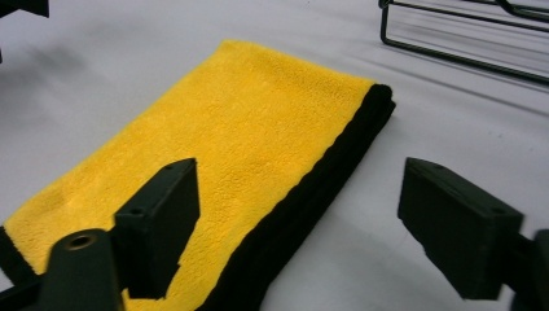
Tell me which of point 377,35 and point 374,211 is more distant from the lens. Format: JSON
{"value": "point 377,35"}
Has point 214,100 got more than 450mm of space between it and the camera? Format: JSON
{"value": false}
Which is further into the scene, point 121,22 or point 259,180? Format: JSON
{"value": "point 121,22"}
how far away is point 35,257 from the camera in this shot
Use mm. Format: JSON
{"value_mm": 153}
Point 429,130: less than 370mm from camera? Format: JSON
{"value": true}
